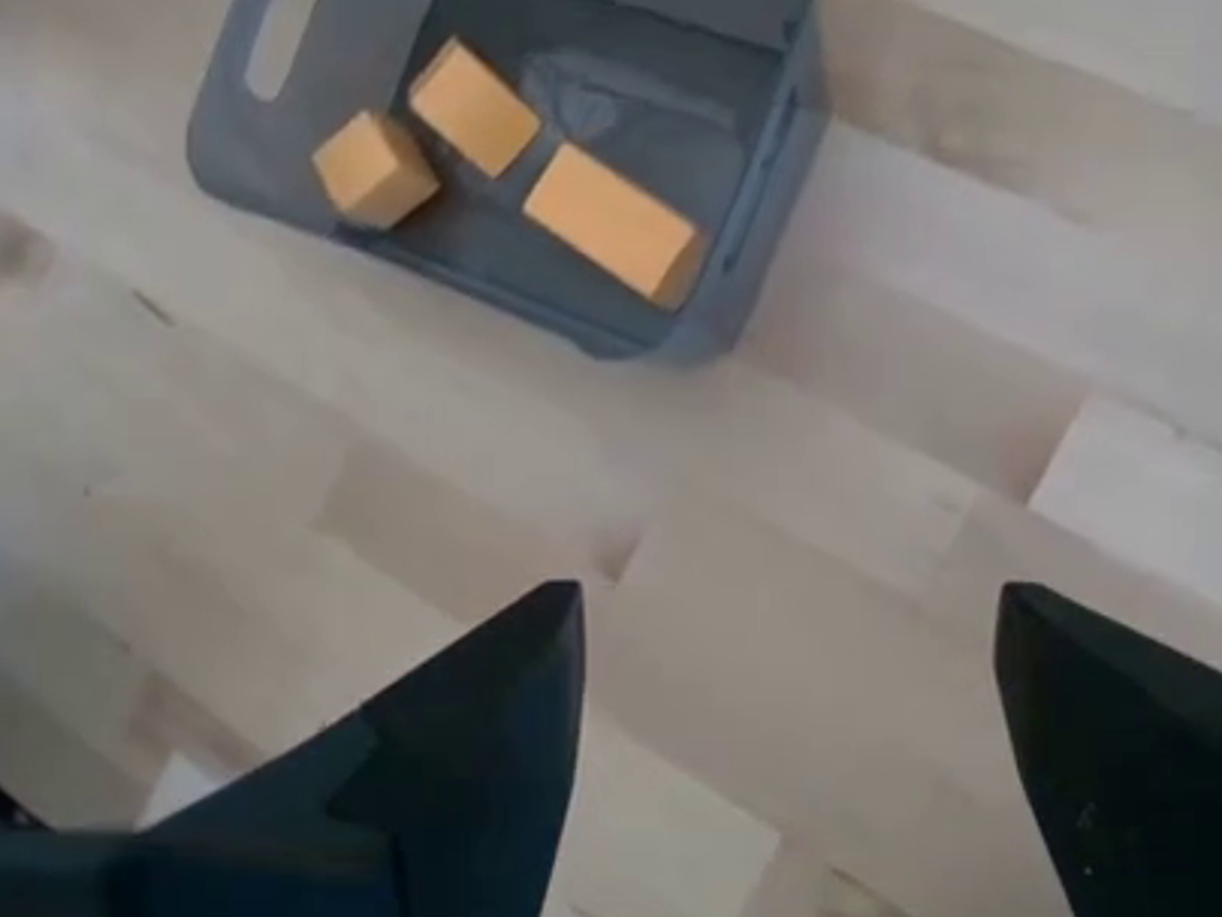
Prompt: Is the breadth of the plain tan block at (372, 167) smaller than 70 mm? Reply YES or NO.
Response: YES.

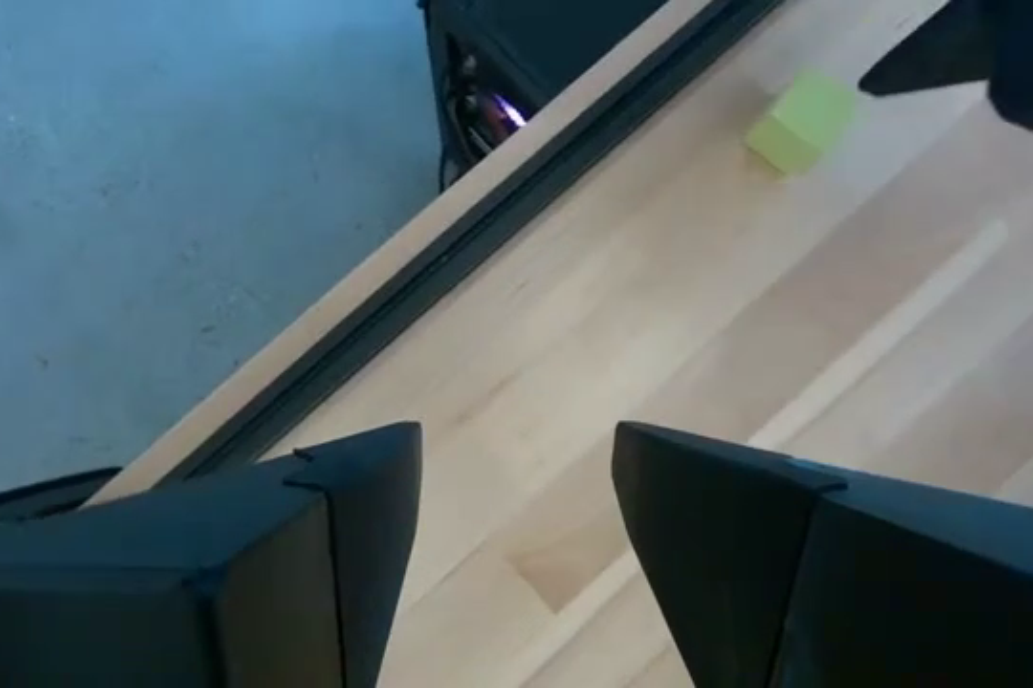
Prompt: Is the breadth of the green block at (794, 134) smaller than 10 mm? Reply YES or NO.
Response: NO.

